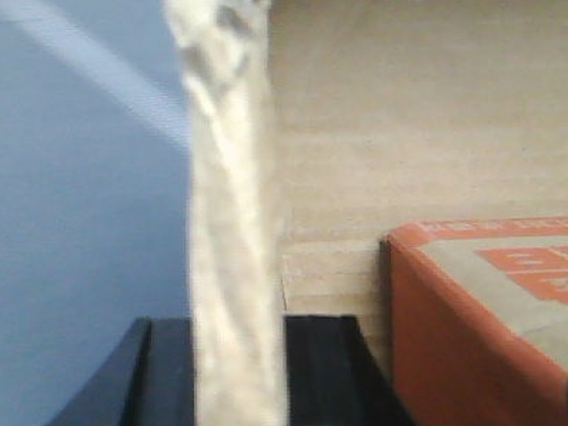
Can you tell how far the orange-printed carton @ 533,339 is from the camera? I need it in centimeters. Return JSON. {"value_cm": 16.5}
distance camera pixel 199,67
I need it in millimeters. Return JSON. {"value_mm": 76}
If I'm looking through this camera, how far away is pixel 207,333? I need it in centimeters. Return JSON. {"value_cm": 7.8}
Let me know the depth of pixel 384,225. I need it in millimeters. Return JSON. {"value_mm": 269}
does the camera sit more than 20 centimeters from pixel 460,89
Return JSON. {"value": true}
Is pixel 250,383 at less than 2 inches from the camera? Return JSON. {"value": false}
